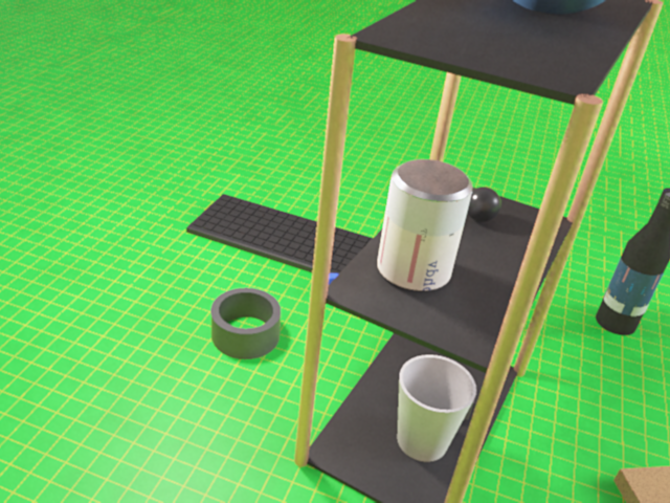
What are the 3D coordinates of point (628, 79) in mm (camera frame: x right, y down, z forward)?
(294, -173, 692)

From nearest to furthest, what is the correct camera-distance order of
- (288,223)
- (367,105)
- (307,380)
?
1. (307,380)
2. (288,223)
3. (367,105)

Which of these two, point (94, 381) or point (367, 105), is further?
point (367, 105)

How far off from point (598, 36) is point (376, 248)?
288 mm

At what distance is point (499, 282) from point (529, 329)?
240 millimetres

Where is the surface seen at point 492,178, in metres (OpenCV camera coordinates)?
(0.323, -0.150, 1.400)

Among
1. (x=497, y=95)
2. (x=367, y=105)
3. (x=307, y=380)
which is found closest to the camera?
(x=307, y=380)

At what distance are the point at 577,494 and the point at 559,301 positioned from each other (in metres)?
0.36

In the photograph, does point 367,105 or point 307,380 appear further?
point 367,105

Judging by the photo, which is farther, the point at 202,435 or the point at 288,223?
the point at 288,223

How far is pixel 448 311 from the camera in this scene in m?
0.64

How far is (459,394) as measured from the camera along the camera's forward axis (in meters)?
0.80

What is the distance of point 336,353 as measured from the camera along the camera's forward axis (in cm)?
93.9

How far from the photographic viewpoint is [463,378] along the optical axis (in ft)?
2.58

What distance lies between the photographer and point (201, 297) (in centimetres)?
100.8

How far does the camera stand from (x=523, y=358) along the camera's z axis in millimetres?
921

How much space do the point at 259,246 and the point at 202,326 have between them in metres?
0.20

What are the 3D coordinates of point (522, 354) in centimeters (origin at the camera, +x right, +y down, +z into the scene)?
(25.3, 13.9, 91.9)

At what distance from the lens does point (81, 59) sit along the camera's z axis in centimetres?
173.5

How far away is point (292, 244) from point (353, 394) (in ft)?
1.07

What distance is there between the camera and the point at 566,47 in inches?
20.43

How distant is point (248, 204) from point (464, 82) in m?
0.89

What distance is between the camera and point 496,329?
24.64 inches
